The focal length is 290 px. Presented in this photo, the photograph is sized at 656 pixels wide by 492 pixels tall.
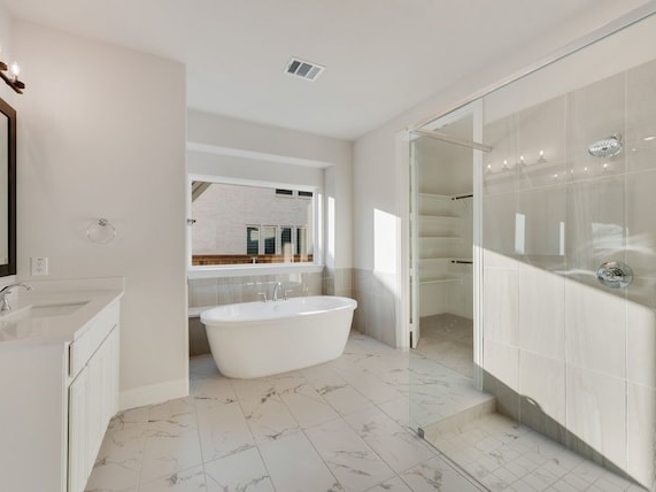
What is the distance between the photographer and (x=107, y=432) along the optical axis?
1.94 meters

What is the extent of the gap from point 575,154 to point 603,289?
0.80 meters

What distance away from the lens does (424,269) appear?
322 centimetres

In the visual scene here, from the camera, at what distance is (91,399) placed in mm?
1437

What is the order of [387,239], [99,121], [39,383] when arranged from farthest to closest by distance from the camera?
[387,239], [99,121], [39,383]

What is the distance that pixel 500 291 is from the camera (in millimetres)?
2143

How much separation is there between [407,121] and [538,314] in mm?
2243

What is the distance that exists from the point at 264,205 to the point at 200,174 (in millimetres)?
844

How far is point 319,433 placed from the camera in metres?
1.89

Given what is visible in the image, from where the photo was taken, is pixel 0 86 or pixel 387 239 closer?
pixel 0 86

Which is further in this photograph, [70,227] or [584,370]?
[70,227]

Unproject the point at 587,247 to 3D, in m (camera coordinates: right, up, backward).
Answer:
(1.53, -0.01, -1.68)

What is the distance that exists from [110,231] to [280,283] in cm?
201

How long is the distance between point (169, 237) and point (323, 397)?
1.74 meters

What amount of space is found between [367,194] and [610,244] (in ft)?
8.29

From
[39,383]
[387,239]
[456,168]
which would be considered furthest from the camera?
[387,239]

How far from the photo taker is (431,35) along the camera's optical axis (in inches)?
78.3

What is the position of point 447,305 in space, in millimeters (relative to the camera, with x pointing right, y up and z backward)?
(1261, -620, -3049)

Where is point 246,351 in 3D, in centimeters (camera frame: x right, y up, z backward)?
(-70, -91, -257)

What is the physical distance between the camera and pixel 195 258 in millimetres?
3513

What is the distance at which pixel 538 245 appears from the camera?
1.91m

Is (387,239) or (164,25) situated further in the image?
(387,239)

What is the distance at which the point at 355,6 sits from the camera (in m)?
1.76
